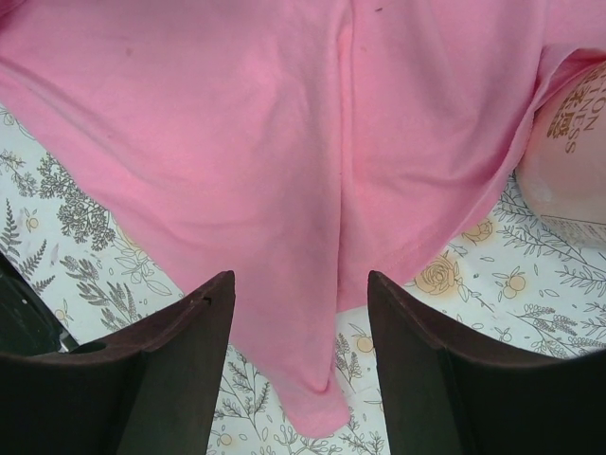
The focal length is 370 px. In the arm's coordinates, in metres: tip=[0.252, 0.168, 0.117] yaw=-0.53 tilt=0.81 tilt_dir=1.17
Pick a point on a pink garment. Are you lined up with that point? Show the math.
Pink garment: pixel (299, 146)
Spot straight below the gripper: (319, 252)
Error right in the image ~ -0.014 m
Error up in the image ~ 0.067 m
Image right, in the arm's axes = (cos(yaw), sin(yaw)) = (cos(-0.53), sin(-0.53)) = (0.863, -0.506)
Image up, in the arm's axes = (-sin(yaw), cos(yaw)) = (0.506, 0.863)
Move = error right * image right + error up * image up = -0.014 * (0.863, -0.506) + 0.067 * (0.506, 0.863) = (0.022, 0.065) m
Target = tip + move = (0.252, 0.168) + (0.022, 0.065) = (0.274, 0.233) m
Distance to move = sqrt(0.022**2 + 0.065**2) = 0.069 m
Lined up (within 0.02 m)? 0.069 >= 0.02, so no
